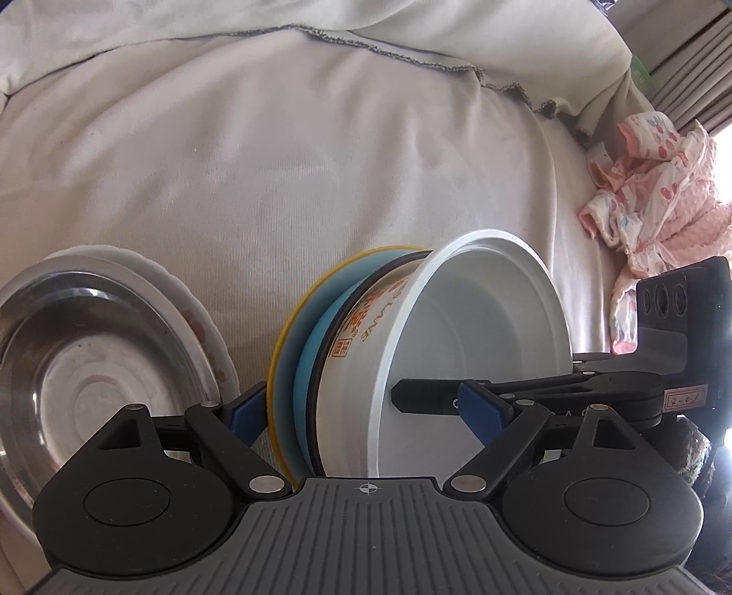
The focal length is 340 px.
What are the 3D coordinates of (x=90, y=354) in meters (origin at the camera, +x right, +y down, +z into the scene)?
(-0.173, 0.034, 0.160)

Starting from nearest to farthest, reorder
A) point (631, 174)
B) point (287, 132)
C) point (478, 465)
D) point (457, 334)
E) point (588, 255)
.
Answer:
point (478, 465) → point (457, 334) → point (287, 132) → point (588, 255) → point (631, 174)

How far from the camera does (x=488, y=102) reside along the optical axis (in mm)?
435

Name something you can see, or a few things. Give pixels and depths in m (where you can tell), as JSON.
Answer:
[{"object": "black-rimmed bowl", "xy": [312, 400]}, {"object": "steel dish", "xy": [78, 339], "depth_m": 0.157}, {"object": "white plate", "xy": [201, 316], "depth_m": 0.165}, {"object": "yellow-rimmed blue plate", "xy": [287, 352], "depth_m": 0.129}, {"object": "white bowl", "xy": [481, 321], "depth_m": 0.177}, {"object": "pale sheet", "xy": [320, 160], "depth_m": 0.273}]

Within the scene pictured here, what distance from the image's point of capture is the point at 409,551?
1.69 inches

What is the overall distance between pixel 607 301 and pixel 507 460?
495mm

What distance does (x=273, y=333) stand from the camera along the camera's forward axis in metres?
0.219

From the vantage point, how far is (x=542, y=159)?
43.5 centimetres

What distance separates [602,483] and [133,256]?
0.708 feet

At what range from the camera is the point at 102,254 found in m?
0.144

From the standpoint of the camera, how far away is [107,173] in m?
0.191

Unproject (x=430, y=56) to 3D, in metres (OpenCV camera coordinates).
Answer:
(0.096, -0.372, 0.419)

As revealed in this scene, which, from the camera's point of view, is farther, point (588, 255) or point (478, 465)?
point (588, 255)

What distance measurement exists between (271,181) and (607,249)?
530 millimetres

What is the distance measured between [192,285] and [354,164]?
0.564 ft

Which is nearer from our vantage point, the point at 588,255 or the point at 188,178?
the point at 188,178

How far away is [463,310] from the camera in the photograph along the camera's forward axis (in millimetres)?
178

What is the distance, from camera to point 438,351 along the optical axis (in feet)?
0.592
